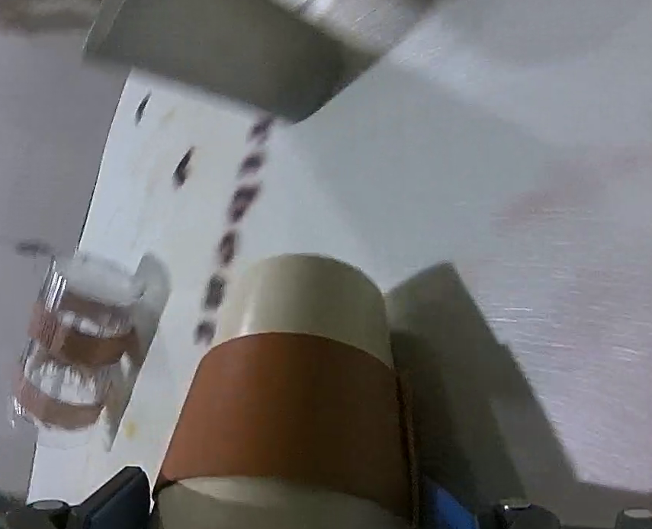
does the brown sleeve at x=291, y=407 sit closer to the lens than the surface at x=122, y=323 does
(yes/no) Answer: yes
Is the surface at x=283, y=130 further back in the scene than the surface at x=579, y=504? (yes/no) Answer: yes
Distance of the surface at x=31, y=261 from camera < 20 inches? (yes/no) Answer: no
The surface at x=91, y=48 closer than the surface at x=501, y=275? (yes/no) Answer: no
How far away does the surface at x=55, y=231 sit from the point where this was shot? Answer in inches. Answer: 43.0 inches
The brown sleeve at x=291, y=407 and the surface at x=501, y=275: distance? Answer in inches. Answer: 3.2 inches
